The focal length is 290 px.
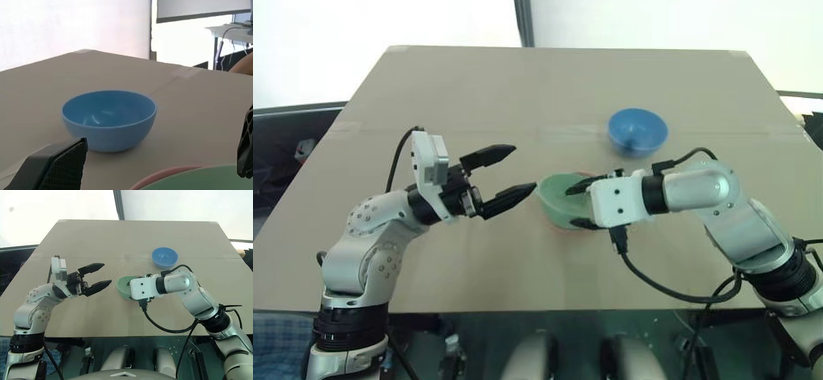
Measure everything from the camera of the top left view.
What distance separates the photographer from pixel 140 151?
0.395 m

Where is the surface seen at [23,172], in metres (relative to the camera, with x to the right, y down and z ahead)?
(-0.025, 0.019, 0.072)

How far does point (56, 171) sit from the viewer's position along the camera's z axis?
0.075m

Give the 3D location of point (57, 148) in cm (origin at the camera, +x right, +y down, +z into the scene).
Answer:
(-1.9, 1.6, 8.5)

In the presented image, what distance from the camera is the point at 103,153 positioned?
1.299 ft

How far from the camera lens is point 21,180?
6.9cm

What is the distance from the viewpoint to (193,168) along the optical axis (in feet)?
0.866

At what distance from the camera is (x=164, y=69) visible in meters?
0.786

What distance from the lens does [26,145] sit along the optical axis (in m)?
0.426

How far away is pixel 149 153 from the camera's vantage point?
392 mm

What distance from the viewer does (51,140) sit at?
43.3 cm
